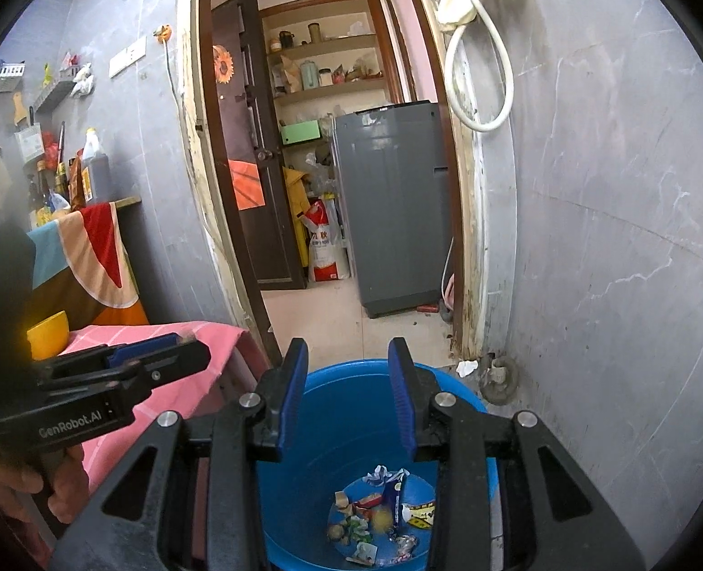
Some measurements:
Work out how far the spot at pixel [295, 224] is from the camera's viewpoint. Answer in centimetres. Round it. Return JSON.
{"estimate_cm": 156}
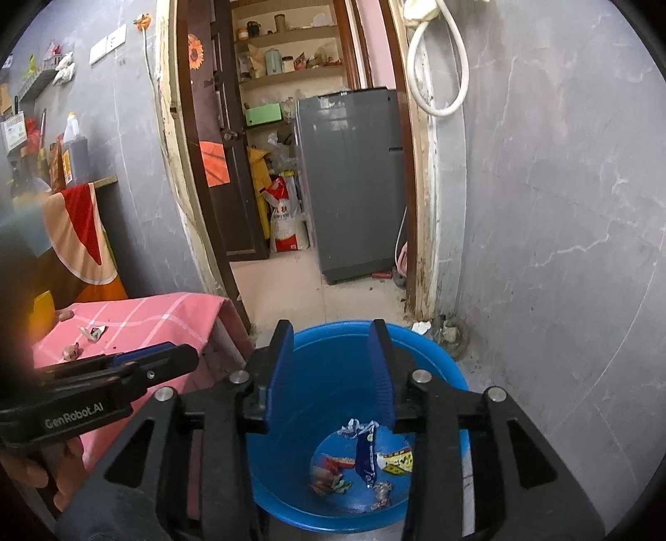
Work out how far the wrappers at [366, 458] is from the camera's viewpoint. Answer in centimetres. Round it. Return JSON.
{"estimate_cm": 35}
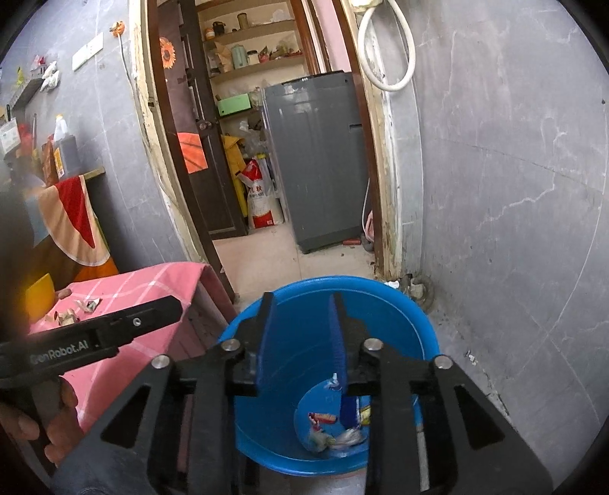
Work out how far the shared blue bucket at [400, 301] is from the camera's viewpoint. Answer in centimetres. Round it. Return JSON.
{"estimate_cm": 27}
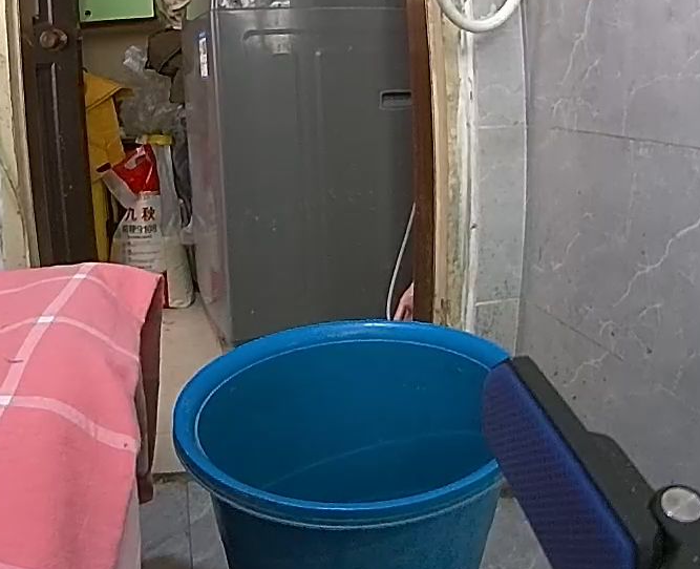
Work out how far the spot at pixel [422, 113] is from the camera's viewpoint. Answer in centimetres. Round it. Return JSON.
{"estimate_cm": 108}
